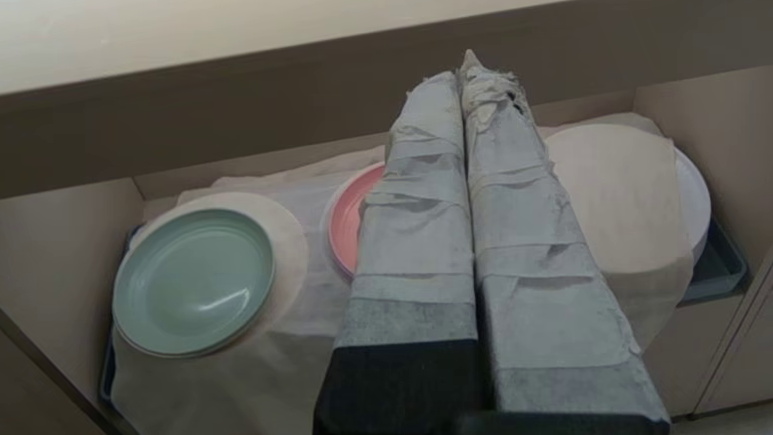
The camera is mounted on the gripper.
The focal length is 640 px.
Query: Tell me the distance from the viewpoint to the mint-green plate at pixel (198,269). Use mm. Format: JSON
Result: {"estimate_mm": 766}
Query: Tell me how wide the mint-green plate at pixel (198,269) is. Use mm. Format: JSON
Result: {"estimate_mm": 184}
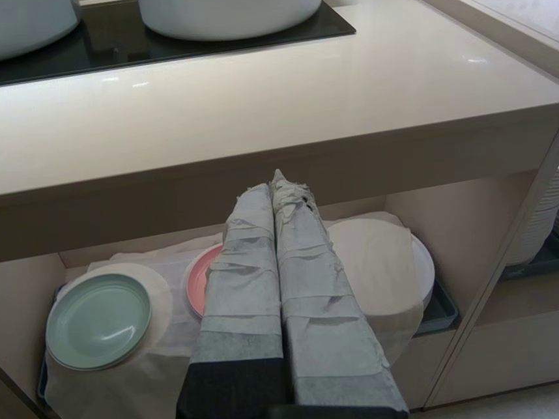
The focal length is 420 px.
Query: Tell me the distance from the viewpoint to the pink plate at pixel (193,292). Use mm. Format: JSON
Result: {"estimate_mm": 772}
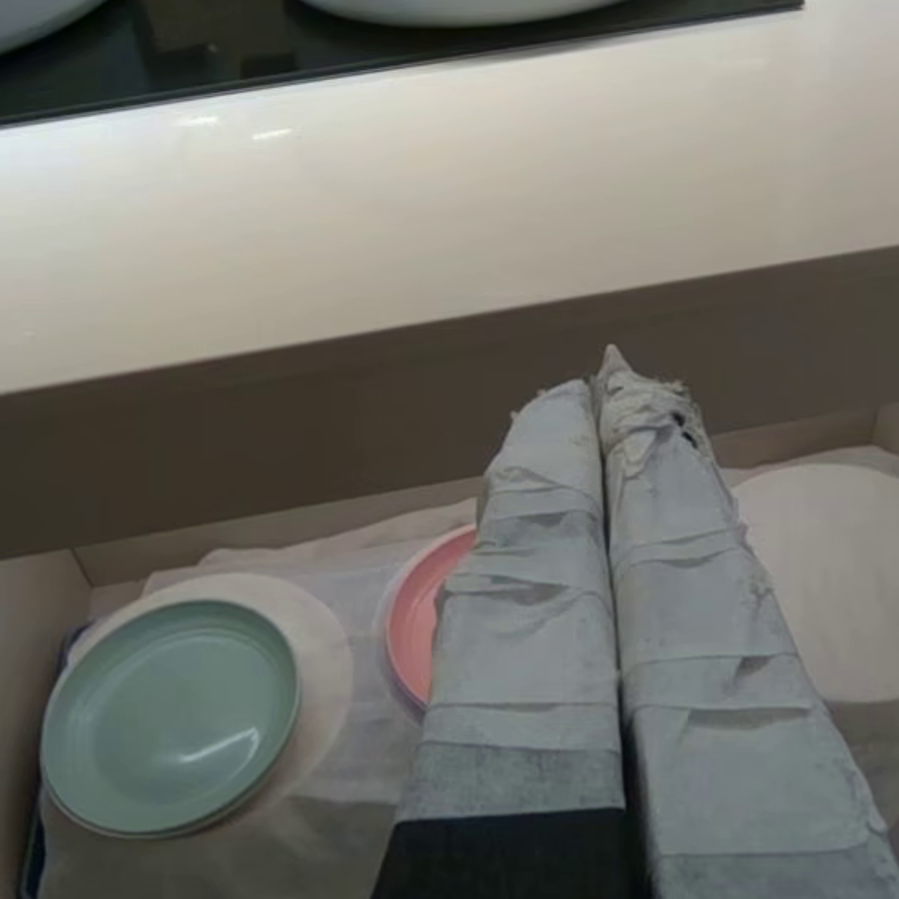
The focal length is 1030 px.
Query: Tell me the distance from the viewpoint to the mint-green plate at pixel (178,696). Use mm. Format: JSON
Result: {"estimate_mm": 766}
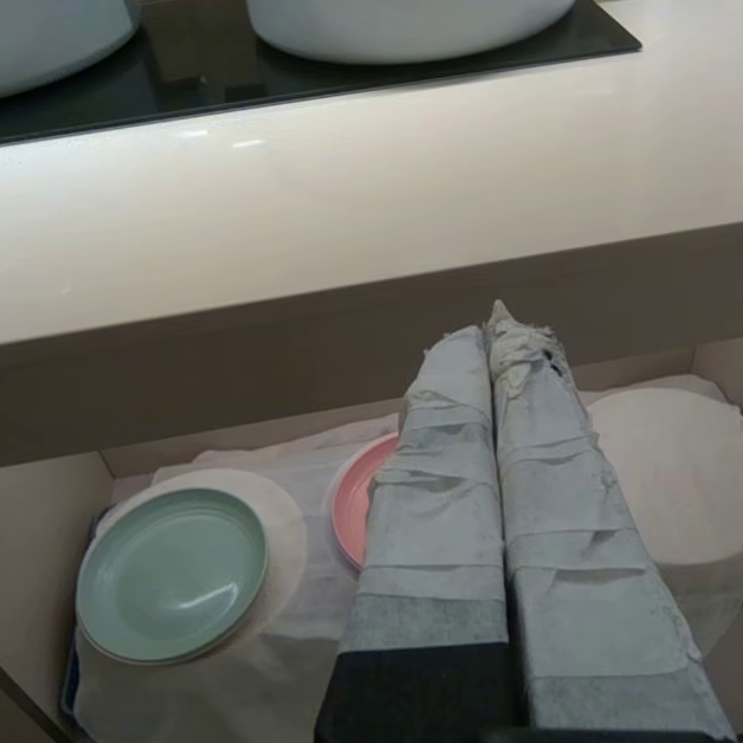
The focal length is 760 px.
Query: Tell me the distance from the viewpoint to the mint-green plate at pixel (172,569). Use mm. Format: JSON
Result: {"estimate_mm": 760}
